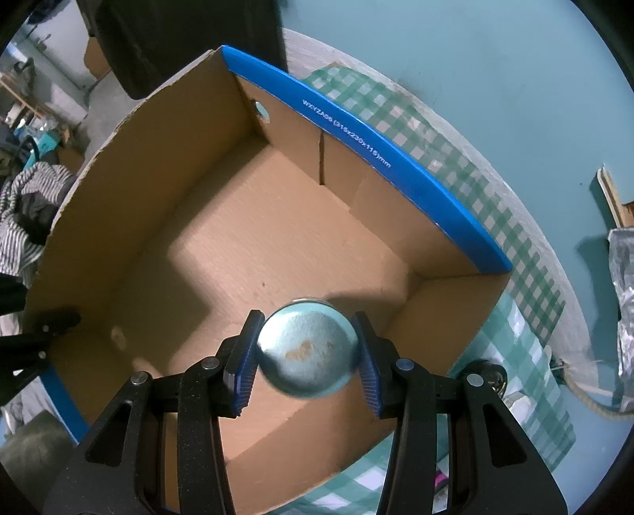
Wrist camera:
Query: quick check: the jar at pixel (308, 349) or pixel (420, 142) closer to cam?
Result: the jar at pixel (308, 349)
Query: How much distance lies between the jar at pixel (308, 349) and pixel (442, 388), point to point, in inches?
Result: I'd say 2.1 inches.
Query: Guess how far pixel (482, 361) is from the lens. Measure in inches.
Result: It's 7.1 inches away.
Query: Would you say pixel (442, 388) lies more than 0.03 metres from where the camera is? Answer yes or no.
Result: Yes
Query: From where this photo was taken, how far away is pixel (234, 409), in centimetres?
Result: Roughly 6.4 centimetres.
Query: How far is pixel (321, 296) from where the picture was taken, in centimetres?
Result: Estimated at 20.1 centimetres.
